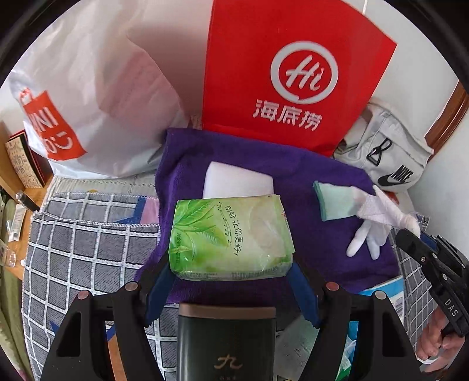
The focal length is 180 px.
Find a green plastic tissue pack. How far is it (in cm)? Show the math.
Position in the image: (232, 237)
Opposite edges: (169, 242), (290, 235)
Span in pixels = sqrt((290 - 169)**2 + (242 - 235)**2) = 121 px
Physical span ~ 7.5 cm
Distance = focal length * physical span / span in pixels = 180 * 7.5 / 121 = 11.2 cm
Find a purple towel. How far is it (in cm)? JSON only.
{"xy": [264, 164], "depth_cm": 25.3}
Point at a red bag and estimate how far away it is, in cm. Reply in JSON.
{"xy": [287, 73], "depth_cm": 15.8}
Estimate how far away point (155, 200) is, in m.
0.218
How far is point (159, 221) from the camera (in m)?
0.200
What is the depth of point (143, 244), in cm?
18.9
